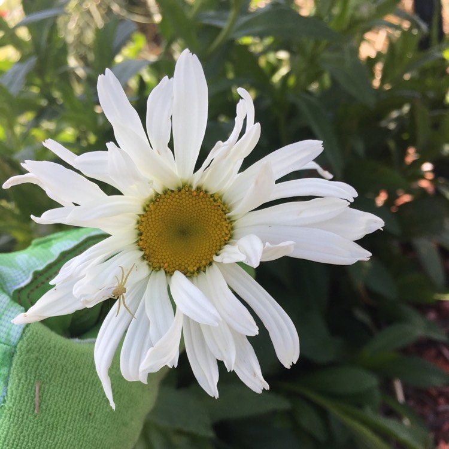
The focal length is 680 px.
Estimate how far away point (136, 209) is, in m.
0.19
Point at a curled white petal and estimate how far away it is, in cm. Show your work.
Pixel: (188, 112)
Edge pixels: (185, 179), (187, 49)
Span in the image = sqrt((187 - 185)^2 + (179 - 49)^2) = 130 px
Actual span: about 3.5 cm
Distance = focal length * actual span / span in the image = 680 * 3.5 / 130 = 18.3 cm
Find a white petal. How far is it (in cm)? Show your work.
Pixel: (310, 243)
Edge pixels: (236, 229), (369, 257)
Span in the image = sqrt((369 - 236)^2 + (257 - 229)^2) = 136 px
Actual span: about 3.6 cm
Distance = focal length * actual span / span in the image = 680 * 3.6 / 136 = 18.0 cm
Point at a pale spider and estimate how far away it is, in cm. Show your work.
Pixel: (122, 290)
Edge pixels: (117, 315), (123, 267)
Span in the image = sqrt((123 - 117)^2 + (315 - 267)^2) = 48 px
Actual span: about 1.3 cm
Distance = focal length * actual span / span in the image = 680 * 1.3 / 48 = 18.4 cm
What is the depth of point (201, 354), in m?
0.18
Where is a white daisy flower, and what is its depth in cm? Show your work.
Pixel: (189, 233)
Edge pixels: (6, 182), (369, 257)
Span in the image = sqrt((369 - 6)^2 + (257 - 182)^2) = 371 px
Actual span: about 9.9 cm
Distance = focal length * actual span / span in the image = 680 * 9.9 / 371 = 18.1 cm
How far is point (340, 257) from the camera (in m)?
0.18
